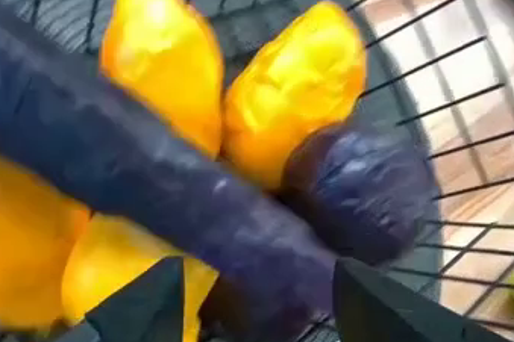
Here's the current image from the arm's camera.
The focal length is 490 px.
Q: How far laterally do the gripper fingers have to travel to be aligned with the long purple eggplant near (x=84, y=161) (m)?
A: 0.048 m left to line up with the long purple eggplant near (x=84, y=161).
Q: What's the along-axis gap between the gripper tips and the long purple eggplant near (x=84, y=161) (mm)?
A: 30 mm or so.
